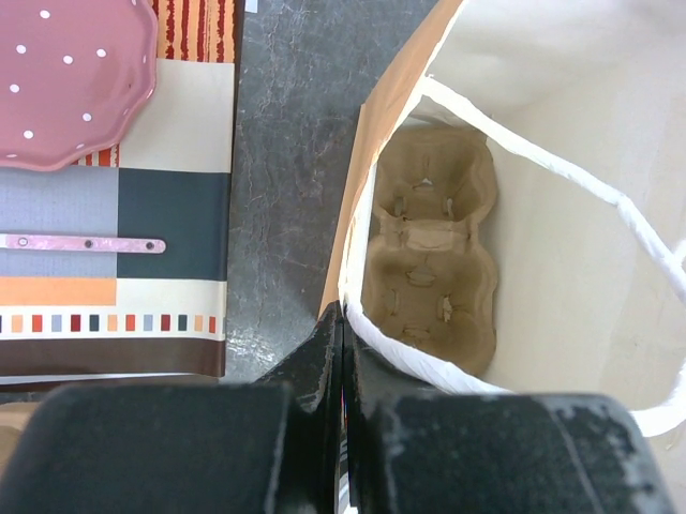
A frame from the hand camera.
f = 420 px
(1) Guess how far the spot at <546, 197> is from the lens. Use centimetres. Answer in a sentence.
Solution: That's 27.8 cm.
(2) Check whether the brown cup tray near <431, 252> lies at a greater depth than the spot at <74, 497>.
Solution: yes
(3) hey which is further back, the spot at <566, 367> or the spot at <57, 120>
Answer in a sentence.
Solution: The spot at <57, 120> lies farther out.
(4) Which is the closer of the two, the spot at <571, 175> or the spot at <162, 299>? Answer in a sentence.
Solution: It's the spot at <571, 175>.
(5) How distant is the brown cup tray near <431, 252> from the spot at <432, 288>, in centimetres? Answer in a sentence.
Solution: I get 4.1 cm.
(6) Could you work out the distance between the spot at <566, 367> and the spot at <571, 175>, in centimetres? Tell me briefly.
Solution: 11.5 cm
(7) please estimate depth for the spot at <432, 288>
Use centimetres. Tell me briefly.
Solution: About 34.2 cm.
